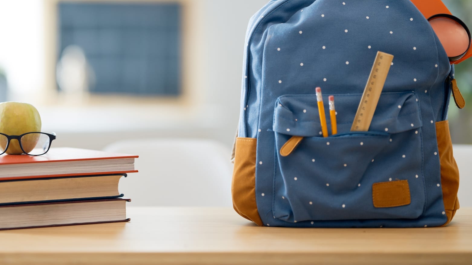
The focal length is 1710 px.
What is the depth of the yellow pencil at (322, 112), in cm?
263.0
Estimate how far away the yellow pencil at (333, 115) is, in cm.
262.9
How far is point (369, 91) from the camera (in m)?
2.636
